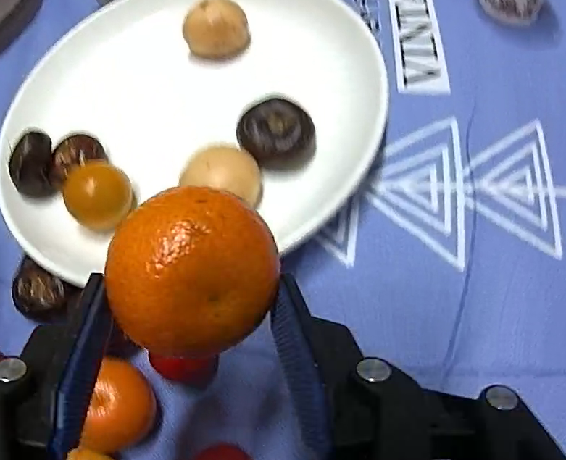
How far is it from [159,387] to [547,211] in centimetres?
23.4

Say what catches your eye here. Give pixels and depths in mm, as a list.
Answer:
- plate [139, 76]: 304 mm
- mandarin [193, 272]: 99 mm

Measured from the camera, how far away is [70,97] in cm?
30.0

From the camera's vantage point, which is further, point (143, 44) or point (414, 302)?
point (143, 44)

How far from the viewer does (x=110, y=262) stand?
106 millimetres

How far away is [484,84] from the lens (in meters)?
0.268

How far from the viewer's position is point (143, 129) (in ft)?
0.926

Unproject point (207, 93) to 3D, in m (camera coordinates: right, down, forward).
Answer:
(-0.050, -0.093, 0.288)

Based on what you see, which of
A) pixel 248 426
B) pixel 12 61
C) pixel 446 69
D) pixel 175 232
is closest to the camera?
pixel 175 232

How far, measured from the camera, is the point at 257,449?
0.197 meters

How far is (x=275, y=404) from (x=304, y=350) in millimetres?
131

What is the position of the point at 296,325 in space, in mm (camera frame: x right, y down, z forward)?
(3, 21, 98)

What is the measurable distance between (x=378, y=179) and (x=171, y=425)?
0.174 meters

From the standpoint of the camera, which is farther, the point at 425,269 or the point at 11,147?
the point at 11,147

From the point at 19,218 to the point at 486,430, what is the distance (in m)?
0.259

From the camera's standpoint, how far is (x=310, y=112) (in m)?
0.267

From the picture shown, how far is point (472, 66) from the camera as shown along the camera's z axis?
10.86 inches

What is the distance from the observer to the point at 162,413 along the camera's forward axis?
20.9 cm
